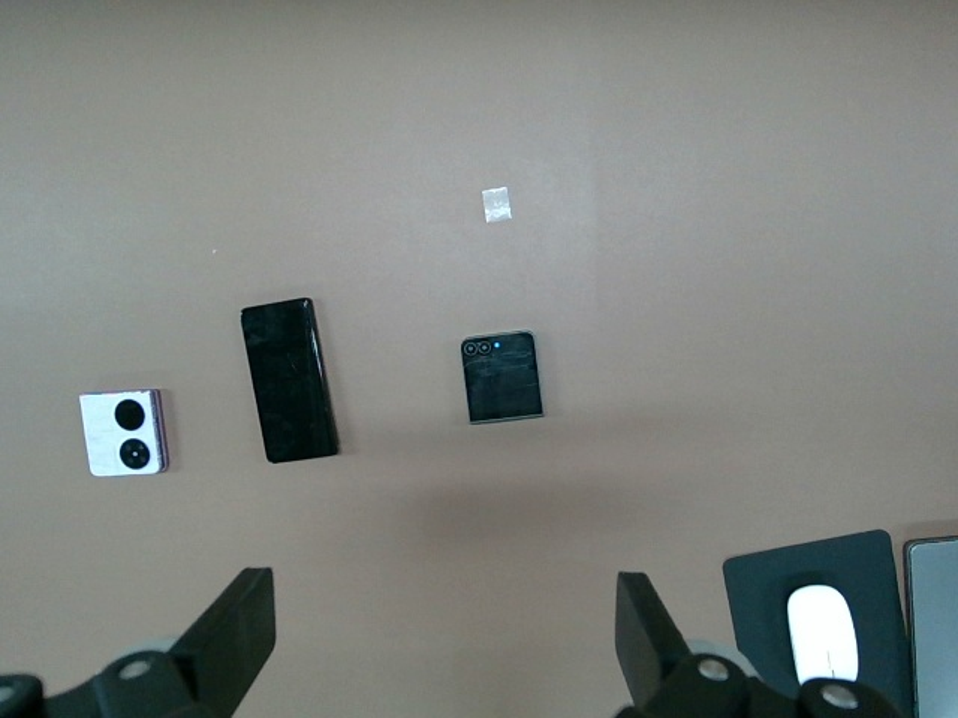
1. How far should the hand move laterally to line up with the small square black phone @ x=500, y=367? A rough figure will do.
From here, 26mm right.
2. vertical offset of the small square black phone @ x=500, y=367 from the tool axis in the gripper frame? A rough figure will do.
26mm up.
